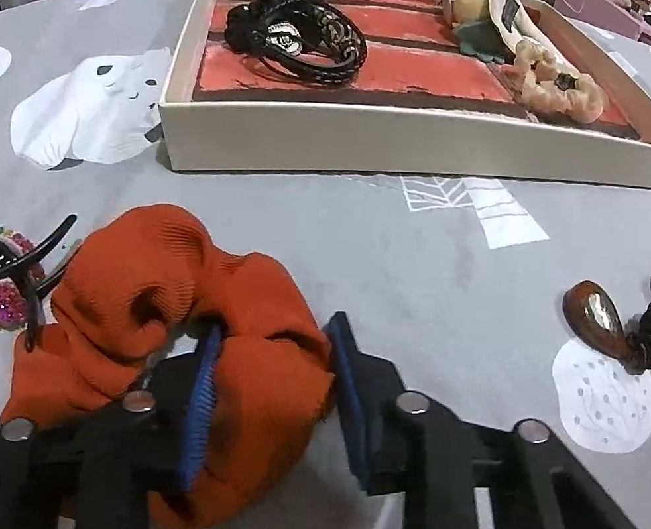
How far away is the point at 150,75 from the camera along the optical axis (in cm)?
19.5

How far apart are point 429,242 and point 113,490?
13.7 cm

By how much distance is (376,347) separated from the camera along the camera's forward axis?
5.14 inches

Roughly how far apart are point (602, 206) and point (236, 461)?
21.6 centimetres

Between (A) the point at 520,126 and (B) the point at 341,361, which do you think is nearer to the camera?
(B) the point at 341,361

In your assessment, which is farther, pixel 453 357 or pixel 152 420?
pixel 453 357

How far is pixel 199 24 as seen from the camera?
207 mm

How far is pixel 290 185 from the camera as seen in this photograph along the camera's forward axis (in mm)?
165

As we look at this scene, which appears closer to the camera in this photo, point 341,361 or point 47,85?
point 341,361

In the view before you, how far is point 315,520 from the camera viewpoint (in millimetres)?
98

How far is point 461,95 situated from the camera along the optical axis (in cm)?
22.4

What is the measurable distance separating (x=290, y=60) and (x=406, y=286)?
13.6cm

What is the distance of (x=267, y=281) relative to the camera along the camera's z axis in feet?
0.375

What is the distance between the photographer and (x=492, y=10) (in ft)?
0.763

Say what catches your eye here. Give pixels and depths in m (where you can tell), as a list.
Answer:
- orange scrunchie (170, 332)
- pale scrunchie (556, 88): 0.214 m

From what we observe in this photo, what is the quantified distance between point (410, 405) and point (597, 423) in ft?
0.330

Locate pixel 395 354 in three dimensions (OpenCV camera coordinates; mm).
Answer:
(23, 29, 130)

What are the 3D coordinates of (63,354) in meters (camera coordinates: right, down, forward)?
(-0.071, 0.027, 0.095)
